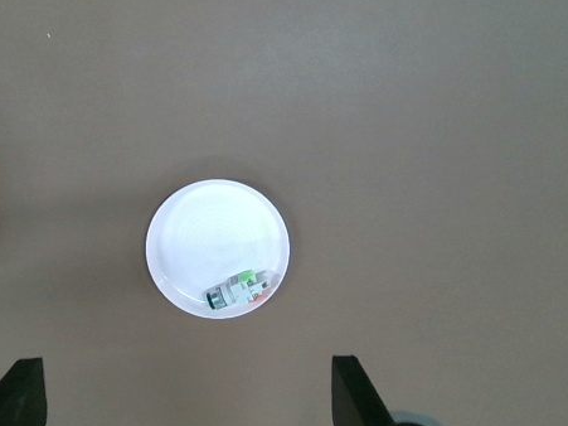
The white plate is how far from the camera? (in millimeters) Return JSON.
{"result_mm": 633}
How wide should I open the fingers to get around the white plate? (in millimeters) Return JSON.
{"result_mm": 183}
